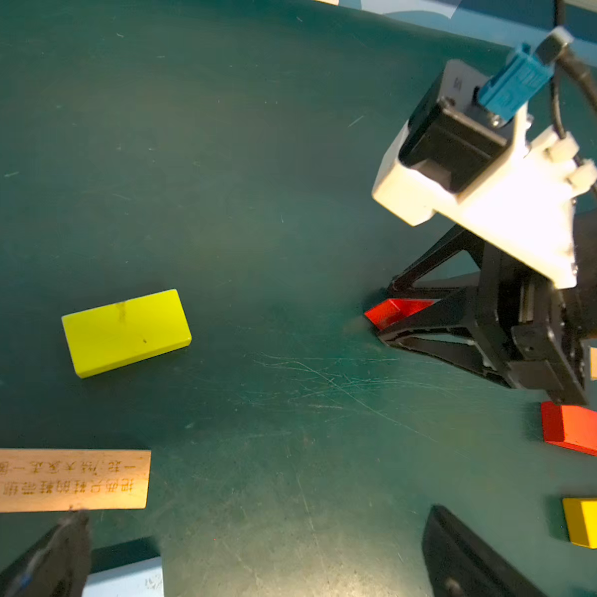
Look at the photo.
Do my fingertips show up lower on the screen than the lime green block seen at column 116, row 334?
Yes.
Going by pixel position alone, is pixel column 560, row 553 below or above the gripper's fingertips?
In the image, pixel column 560, row 553 is below the gripper's fingertips.
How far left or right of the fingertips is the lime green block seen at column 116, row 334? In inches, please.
The left/right gap between the gripper fingers and the lime green block seen at column 116, row 334 measures 3.0in to the left.
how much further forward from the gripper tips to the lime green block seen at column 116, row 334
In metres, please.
Measured along the approach axis, the fingertips are short of the lime green block seen at column 116, row 334 by 0.088m.
